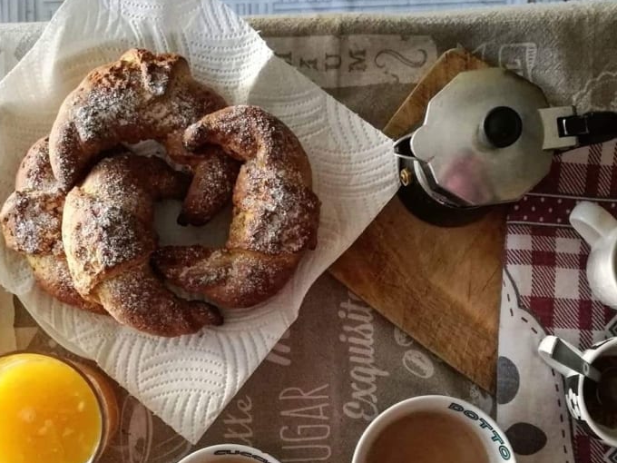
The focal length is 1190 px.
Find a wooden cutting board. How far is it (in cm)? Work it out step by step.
Position in the image: (433, 259)
Edge pixels: (422, 79), (455, 368)
Size in the image = sqrt((455 - 422)**2 + (368 - 79)**2) = 291 px
True size ~ 16.7 cm
Depth = focal length * true size / size in the image = 1190 * 16.7 / 291 = 68.3 cm
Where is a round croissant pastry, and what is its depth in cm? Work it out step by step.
Position in the image: (255, 211)
Edge pixels: (231, 306), (269, 113)
Size in the image = sqrt((269 - 231)**2 + (306 - 113)**2) = 197 px
True size ~ 10.4 cm
Depth = focal length * true size / size in the image = 1190 * 10.4 / 197 = 62.8 cm
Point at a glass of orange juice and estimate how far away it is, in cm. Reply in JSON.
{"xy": [31, 425], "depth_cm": 64.5}
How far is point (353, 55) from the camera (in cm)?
69.2
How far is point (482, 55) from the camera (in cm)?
69.1
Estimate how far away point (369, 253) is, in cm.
68.2
